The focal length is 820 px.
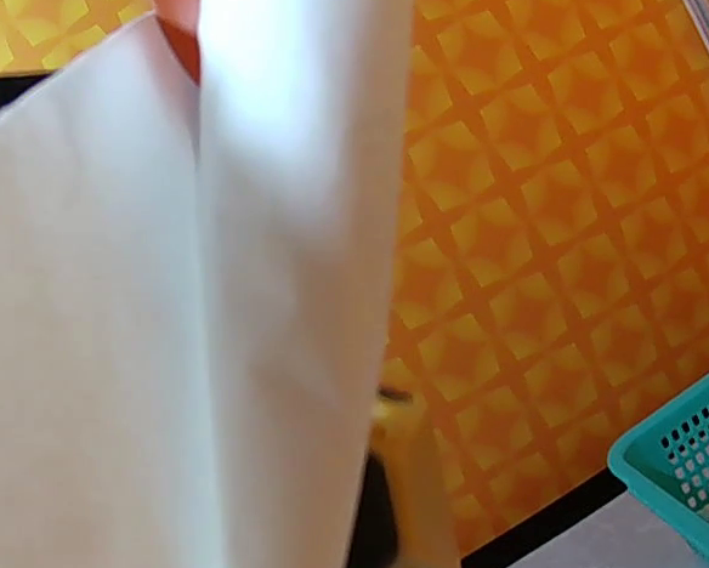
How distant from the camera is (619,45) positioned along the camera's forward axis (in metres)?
0.723

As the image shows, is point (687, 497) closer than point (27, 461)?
No

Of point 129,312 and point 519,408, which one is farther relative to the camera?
point 519,408

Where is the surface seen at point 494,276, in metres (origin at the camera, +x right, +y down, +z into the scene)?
(0.127, -0.008, 0.729)

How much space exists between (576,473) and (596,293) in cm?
17.6

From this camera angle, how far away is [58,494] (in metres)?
0.066

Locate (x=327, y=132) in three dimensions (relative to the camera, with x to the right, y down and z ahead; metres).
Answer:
(-0.002, -0.013, 0.071)

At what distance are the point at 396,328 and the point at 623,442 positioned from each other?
9.06 inches

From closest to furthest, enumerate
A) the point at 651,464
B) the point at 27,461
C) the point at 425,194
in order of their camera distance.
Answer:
the point at 27,461 < the point at 651,464 < the point at 425,194

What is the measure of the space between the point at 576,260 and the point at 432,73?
21.3cm

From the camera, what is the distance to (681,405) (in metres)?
0.581

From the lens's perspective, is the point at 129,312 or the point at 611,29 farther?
the point at 611,29

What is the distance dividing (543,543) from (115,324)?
734 millimetres

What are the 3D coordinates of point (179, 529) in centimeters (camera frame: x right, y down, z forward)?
(-1.5, 2.1, 6.7)

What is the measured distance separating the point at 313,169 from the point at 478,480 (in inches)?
28.13

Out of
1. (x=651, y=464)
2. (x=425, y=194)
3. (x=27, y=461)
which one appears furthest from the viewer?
(x=425, y=194)

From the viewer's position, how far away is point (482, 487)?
2.461 ft

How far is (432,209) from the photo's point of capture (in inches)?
28.04

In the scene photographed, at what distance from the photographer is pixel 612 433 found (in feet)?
2.520

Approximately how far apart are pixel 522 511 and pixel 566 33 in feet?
1.489

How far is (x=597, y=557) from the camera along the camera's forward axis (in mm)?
634

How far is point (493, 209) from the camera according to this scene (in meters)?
0.722

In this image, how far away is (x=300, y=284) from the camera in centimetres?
7.1
